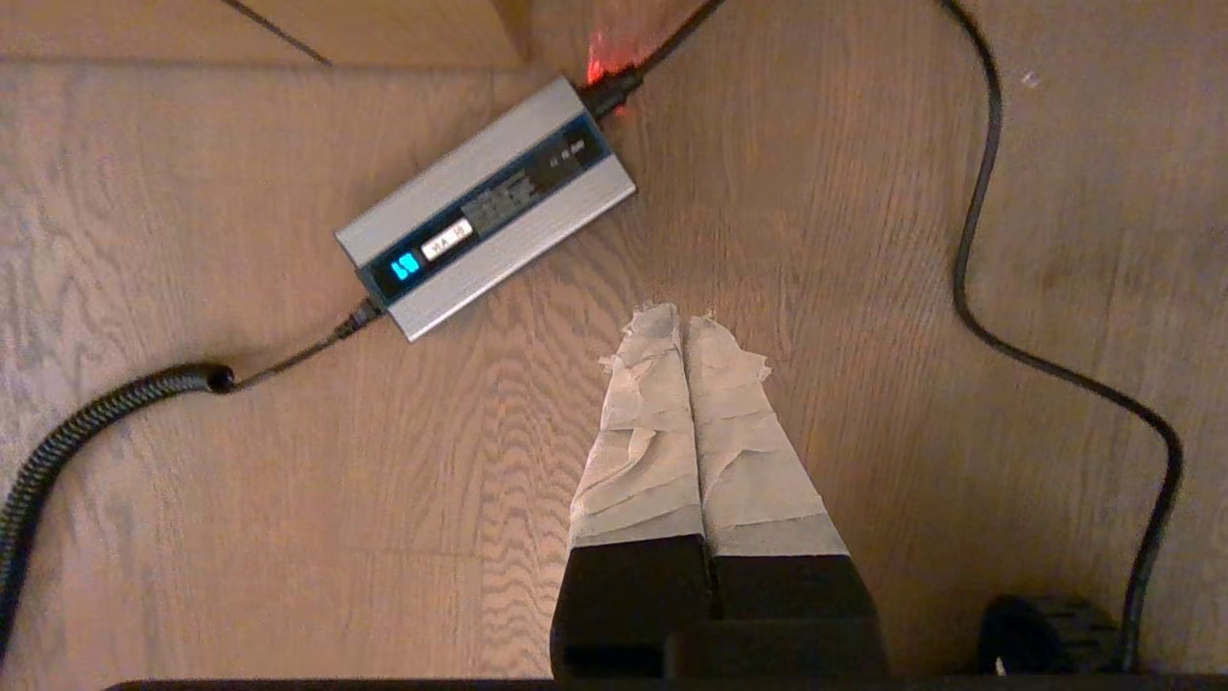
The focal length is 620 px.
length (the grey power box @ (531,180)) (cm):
22.0
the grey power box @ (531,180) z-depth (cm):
48.1
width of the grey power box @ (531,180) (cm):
10.2
